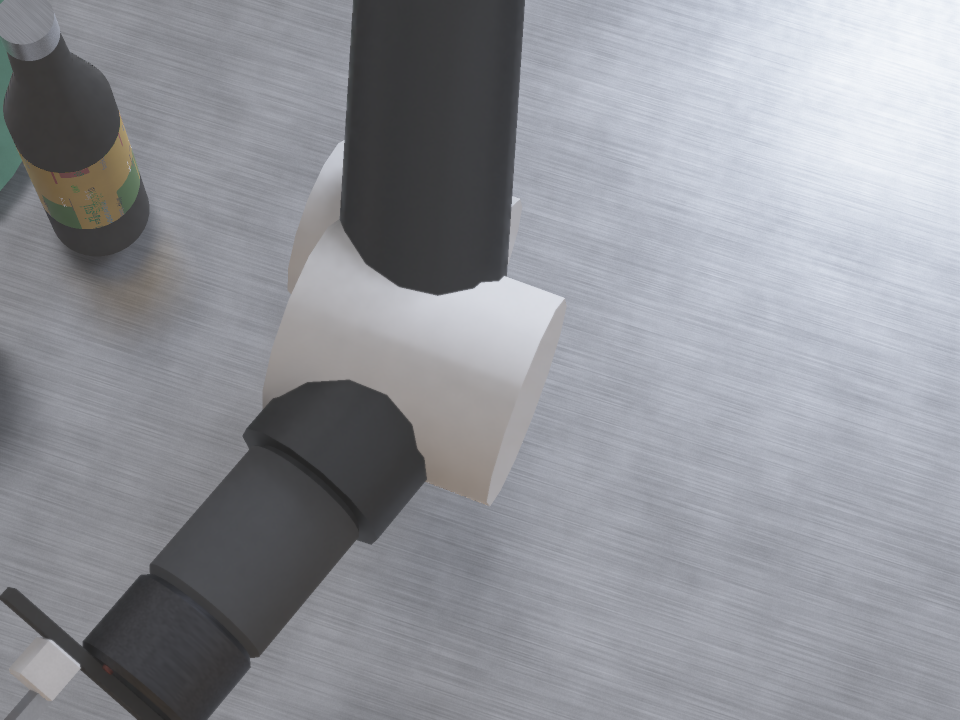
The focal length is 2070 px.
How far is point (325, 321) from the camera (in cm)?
82.3
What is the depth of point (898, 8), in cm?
131.1
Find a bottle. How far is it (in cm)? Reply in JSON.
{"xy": [70, 135], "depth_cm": 111.0}
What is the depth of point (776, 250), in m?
1.252
